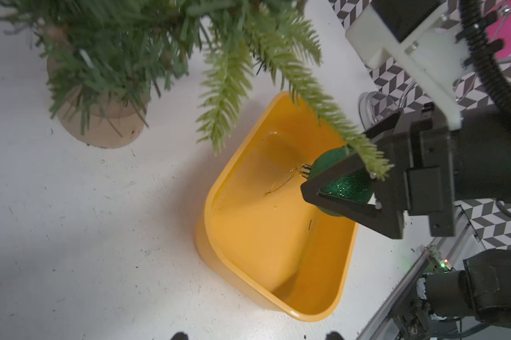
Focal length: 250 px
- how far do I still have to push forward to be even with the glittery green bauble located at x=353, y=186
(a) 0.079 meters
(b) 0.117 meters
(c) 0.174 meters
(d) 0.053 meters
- (b) 0.117 meters
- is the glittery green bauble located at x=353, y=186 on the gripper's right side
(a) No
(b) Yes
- (b) Yes
